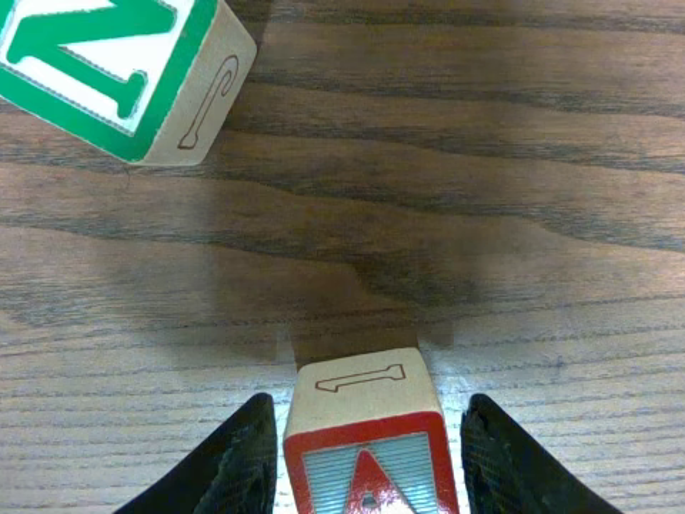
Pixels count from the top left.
For point x=216, y=36 and point x=17, y=456, whose distance to the camera is larger?
[A] point x=17, y=456
[B] point x=216, y=36
=> [A]
Between point x=137, y=63 and point x=406, y=104, which is at greater depth?
[A] point x=406, y=104
[B] point x=137, y=63
=> [A]
depth of point x=84, y=297
[A] 10.9 cm
[B] 23.8 cm
=> [A]
Along the viewing direction, how far away is point x=338, y=79?
[A] 10.0 cm
[B] 20.8 cm
=> [A]
Looking at this photo, what's the depth of point x=316, y=334?
[A] 1.1 cm
[B] 2.3 cm
[C] 11.0 cm
[D] 5.1 cm
=> [C]
Can you estimate how far point x=17, y=456 is from point x=137, y=63?
[A] 10.2 cm
[B] 19.9 cm
[C] 5.2 cm
=> [A]
how far is it point x=338, y=79 to point x=406, y=104
=> 1.5 cm
